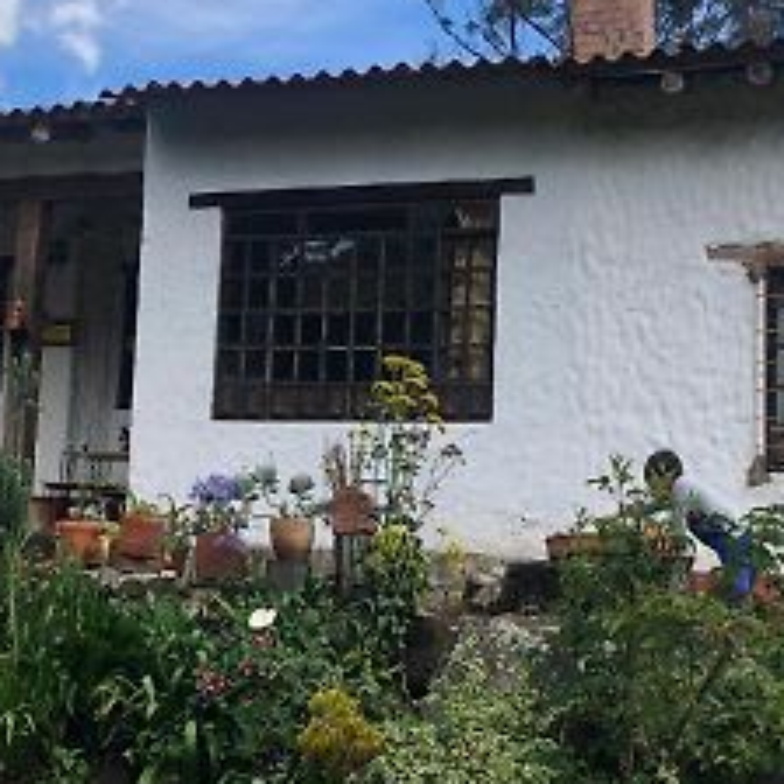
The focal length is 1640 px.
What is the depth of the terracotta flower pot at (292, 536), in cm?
918.0
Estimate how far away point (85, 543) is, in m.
9.789
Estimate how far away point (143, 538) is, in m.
9.648
